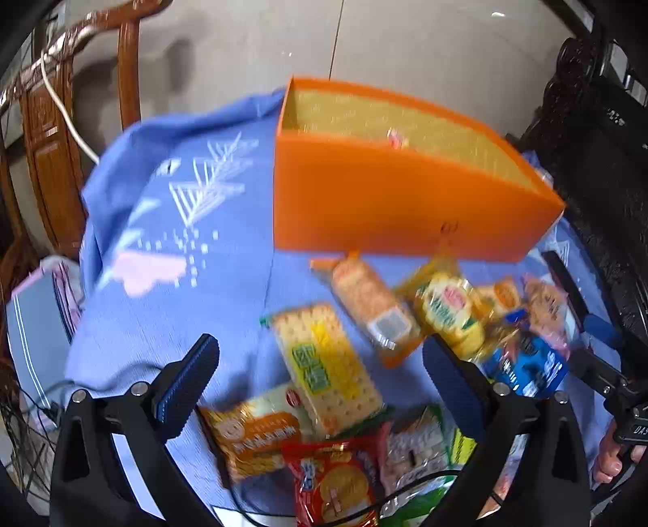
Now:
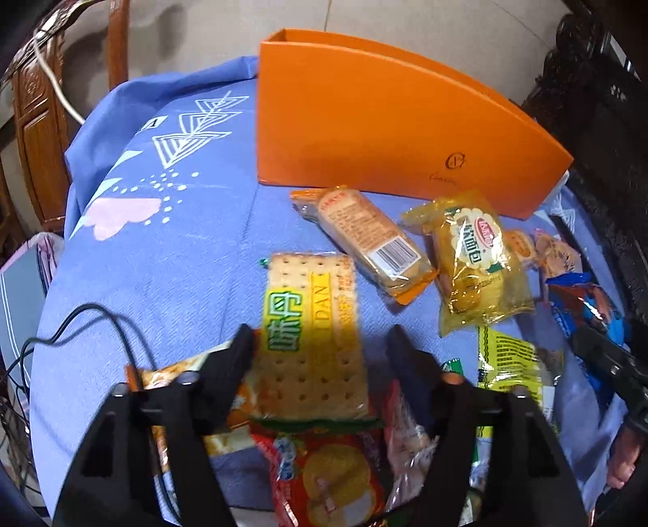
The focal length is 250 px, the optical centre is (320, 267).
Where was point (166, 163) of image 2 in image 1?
[186, 220]
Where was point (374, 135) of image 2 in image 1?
[378, 212]
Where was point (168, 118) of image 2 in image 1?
[182, 164]
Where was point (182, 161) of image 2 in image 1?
[202, 219]
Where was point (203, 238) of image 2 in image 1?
[231, 303]
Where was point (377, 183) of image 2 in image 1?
[380, 247]
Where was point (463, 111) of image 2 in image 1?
[460, 185]
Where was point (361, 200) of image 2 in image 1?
[367, 273]
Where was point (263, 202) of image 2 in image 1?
[280, 269]
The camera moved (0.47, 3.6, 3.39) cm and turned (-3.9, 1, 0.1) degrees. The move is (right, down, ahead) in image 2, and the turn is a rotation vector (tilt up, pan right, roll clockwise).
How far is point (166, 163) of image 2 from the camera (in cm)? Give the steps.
Same point in image 1: (186, 220)
Lens distortion: too large to triangulate
Estimated depth ≈ 20.1 cm
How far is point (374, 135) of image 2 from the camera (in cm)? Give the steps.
Same point in image 1: (378, 212)
Lens distortion: too large to triangulate
Estimated depth ≈ 15.7 cm
